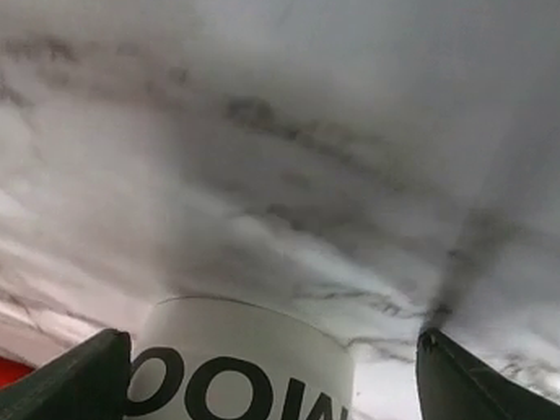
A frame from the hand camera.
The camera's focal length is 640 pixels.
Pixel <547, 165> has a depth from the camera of 8.9 cm.
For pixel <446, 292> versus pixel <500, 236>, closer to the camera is pixel <500, 236>.
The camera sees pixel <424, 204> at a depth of 10.4 cm.
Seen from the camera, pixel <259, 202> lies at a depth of 11.6 cm.
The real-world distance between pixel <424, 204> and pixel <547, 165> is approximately 2.1 cm.
